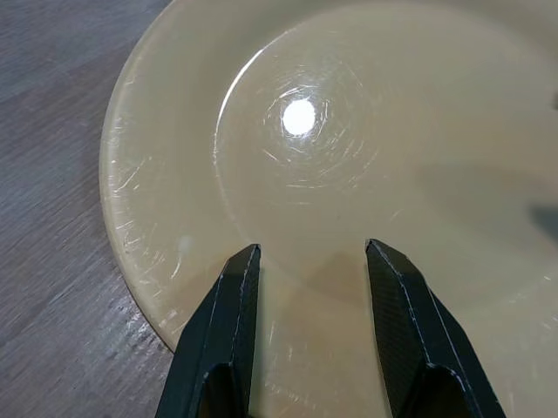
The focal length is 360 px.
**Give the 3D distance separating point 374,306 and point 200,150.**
7.6 centimeters

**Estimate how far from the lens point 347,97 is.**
13.2 centimeters

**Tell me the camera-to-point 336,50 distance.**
13.9 centimeters

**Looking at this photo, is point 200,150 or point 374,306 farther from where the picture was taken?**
Point 200,150

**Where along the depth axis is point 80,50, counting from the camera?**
16.0 centimeters

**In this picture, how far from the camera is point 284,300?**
10.4 centimeters

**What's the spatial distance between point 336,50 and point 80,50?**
11.5 centimeters

